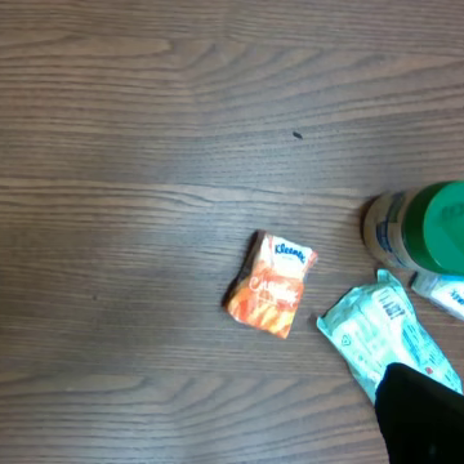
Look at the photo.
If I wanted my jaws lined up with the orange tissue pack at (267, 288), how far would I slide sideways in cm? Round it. right by 7
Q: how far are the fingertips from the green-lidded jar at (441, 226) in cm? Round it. 26
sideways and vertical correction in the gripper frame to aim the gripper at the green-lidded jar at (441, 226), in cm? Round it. right by 18 and down by 5
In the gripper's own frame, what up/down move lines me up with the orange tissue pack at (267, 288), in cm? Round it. down by 11
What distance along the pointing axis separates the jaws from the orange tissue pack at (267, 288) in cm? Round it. 20
